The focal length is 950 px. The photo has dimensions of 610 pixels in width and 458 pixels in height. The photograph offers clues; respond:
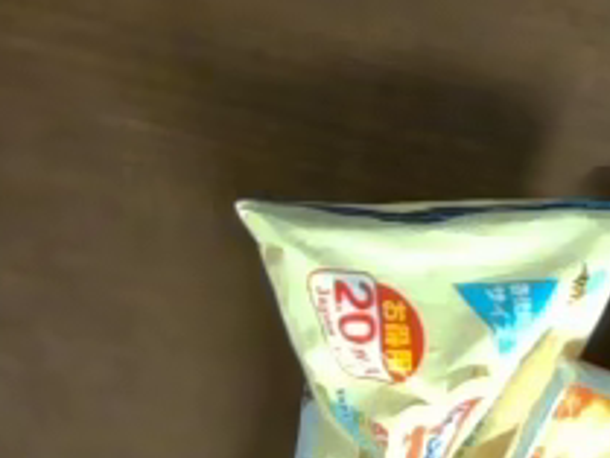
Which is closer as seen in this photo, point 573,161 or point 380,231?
point 380,231

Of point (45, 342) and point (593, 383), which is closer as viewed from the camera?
point (593, 383)

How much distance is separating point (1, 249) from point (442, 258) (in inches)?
6.18

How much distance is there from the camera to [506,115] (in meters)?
0.350

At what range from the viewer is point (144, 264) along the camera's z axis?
0.352m

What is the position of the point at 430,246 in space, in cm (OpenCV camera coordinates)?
(3.9, 0.5, 28.7)

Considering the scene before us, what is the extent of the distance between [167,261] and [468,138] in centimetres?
11.7

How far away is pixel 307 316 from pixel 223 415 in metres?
0.081

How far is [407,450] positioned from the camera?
27.9 cm

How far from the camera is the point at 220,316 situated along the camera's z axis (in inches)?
13.91

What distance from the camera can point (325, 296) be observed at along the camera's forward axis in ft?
0.930

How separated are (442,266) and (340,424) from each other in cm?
6.3

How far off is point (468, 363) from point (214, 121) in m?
0.131

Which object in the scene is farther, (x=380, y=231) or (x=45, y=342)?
(x=45, y=342)

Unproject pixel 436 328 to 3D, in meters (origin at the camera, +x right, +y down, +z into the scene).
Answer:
(0.040, 0.029, 0.281)

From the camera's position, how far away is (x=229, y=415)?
355mm

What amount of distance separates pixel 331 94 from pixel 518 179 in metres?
0.076

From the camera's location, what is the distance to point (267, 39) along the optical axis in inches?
13.72

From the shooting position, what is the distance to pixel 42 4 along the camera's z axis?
0.348 meters

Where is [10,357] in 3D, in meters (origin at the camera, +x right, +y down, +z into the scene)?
(-0.098, 0.043, 0.353)

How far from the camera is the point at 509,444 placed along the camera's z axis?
1.004ft
